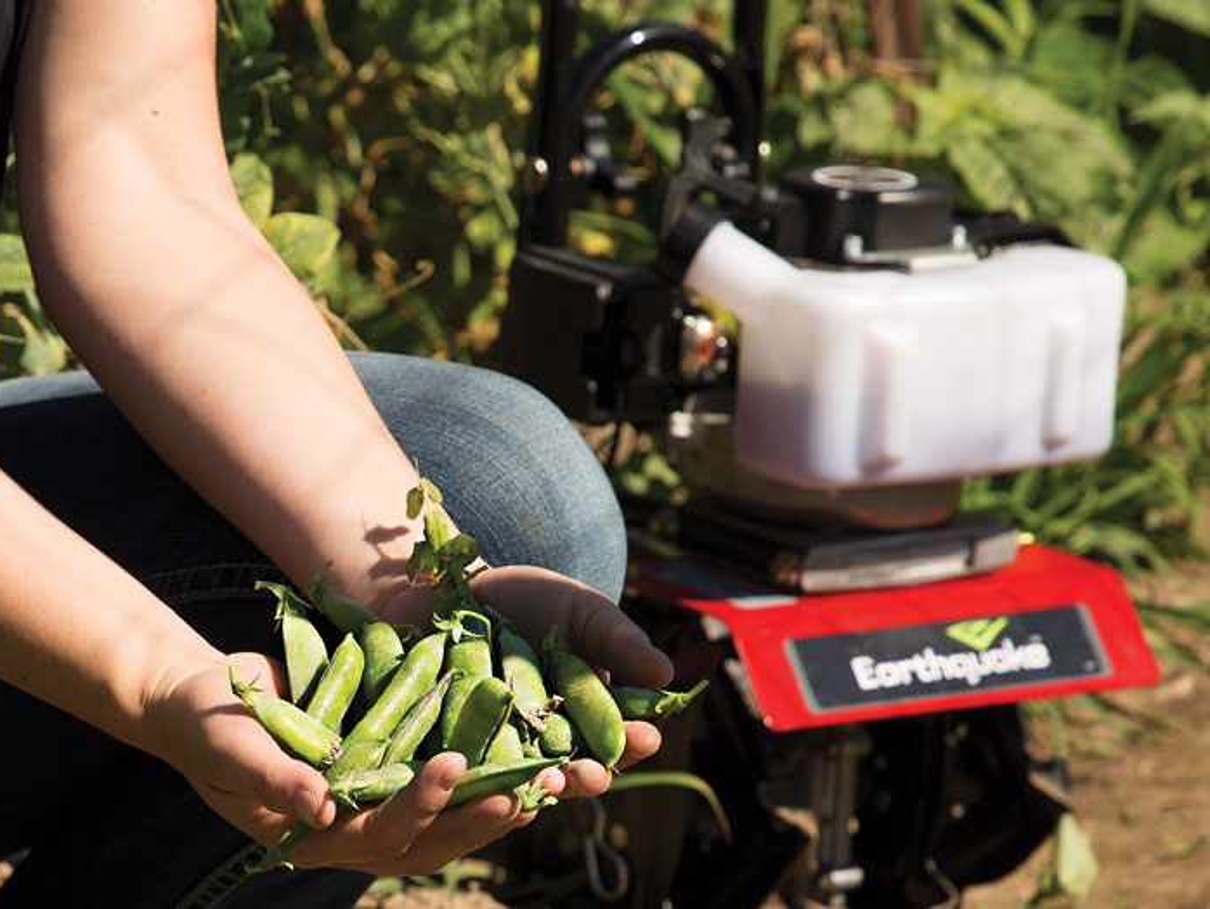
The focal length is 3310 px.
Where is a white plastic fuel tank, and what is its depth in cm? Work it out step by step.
Position in the image: (917, 365)
Opposite edges: (741, 359), (1118, 365)
Apparent size = √((1118 - 741)² + (365 - 359)²) = 377 px
Real size ≈ 19.9 cm
Depth = focal length · real size / apparent size = 3310 · 19.9 / 377 = 174.7 cm
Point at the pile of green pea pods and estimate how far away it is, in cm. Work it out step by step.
Position in the image: (432, 691)
Opposite edges: (233, 680), (685, 705)
Apparent size = √((685 - 233)² + (705 - 680)²) = 453 px
Real size ≈ 18.1 cm
Depth = focal length · real size / apparent size = 3310 · 18.1 / 453 = 132.3 cm
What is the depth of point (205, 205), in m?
1.493
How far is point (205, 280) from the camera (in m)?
1.458
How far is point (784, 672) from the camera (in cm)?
172.7
